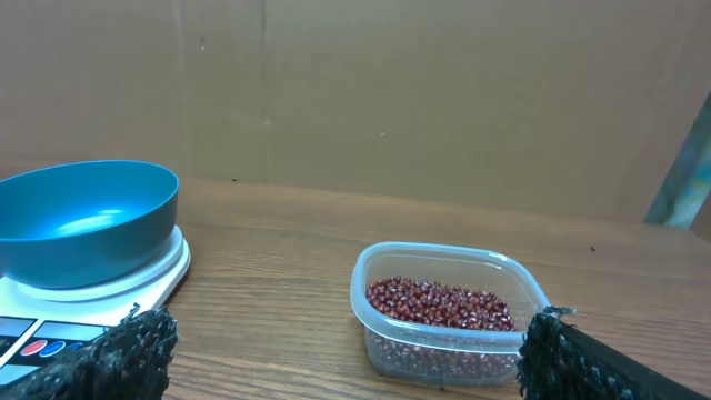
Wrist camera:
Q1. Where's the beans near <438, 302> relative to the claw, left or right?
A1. right

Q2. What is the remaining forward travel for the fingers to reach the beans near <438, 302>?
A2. ~18.6cm

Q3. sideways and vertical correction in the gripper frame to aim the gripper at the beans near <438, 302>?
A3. 7.6cm to the right; 15.1cm down

